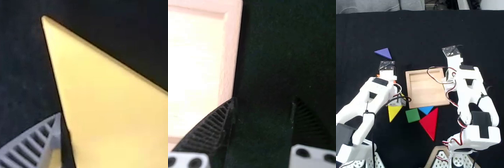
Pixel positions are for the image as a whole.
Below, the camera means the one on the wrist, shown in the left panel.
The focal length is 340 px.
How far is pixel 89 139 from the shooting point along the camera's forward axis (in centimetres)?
11.7

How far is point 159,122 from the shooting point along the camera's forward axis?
115 millimetres

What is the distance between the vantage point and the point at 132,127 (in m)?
0.115

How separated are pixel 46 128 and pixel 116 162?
28mm

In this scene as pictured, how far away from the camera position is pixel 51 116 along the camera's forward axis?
4.78 inches

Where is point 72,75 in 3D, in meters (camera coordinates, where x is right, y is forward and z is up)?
(-0.004, 0.107, 0.003)

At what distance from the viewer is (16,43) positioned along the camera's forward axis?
0.364 feet

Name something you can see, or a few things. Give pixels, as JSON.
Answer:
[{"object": "yellow triangle", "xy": [127, 144]}]

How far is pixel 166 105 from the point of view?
0.113 m

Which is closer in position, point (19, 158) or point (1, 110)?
point (19, 158)

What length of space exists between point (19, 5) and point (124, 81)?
4.1cm

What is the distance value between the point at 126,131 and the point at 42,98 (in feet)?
0.103

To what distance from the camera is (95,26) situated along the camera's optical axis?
109 millimetres

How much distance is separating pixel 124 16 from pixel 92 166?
5.3cm

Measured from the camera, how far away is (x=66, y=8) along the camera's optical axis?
0.106 m

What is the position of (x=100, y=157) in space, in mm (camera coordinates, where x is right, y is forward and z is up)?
(6, 120, -26)
